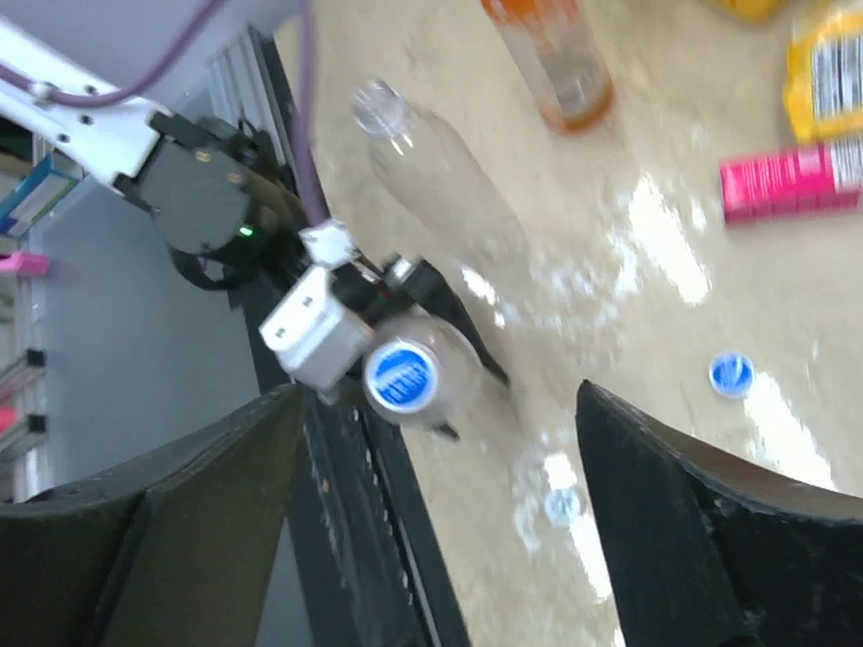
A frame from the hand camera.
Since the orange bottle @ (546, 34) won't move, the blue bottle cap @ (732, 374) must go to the left in the image to meet it.
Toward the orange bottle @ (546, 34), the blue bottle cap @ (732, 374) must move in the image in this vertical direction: up.
